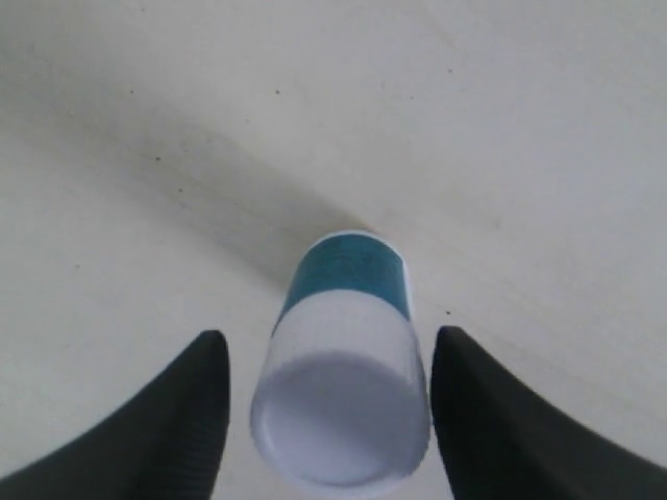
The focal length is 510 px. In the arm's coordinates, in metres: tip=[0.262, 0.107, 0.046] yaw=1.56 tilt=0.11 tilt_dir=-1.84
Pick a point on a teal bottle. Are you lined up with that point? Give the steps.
Teal bottle: pixel (347, 313)
Spot straight below the gripper: (329, 364)
Error right in the image ~ 0.004 m
Error up in the image ~ 0.017 m
Image right, in the arm's axes = (cos(yaw), sin(yaw)) = (cos(1.56), sin(1.56)) = (0.011, 1.000)
Image up, in the arm's axes = (-sin(yaw), cos(yaw)) = (-1.000, 0.011)
Move = error right * image right + error up * image up = 0.004 * (0.011, 1.000) + 0.017 * (-1.000, 0.011) = (-0.017, 0.004) m
Goal = tip + move = (0.262, 0.107) + (-0.017, 0.004) = (0.245, 0.111) m
Length of the move = sqrt((-0.017)**2 + 0.004**2) = 0.017 m
Lined up (within 0.02 m)? 0.017 < 0.02, so yes
